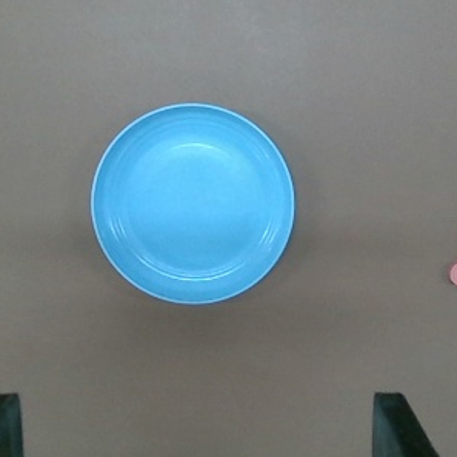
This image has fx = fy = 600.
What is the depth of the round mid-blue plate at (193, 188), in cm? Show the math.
Actual size ≈ 19.7 cm
Edge pixels: (91, 203), (293, 203)
Apparent size = 293 - 91 = 202 px
Distance = focal length × actual size / apparent size = 600 × 19.7 / 202 = 58.5 cm
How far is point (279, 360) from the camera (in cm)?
62.6
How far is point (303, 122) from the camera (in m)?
0.597
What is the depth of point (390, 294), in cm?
61.8
